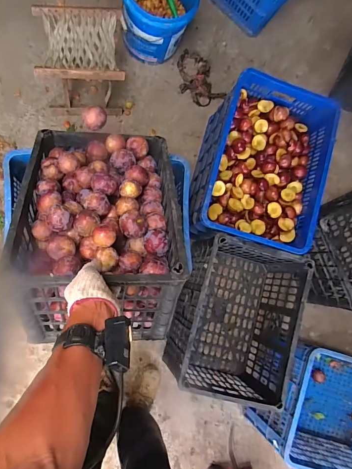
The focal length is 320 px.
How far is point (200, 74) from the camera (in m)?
1.295
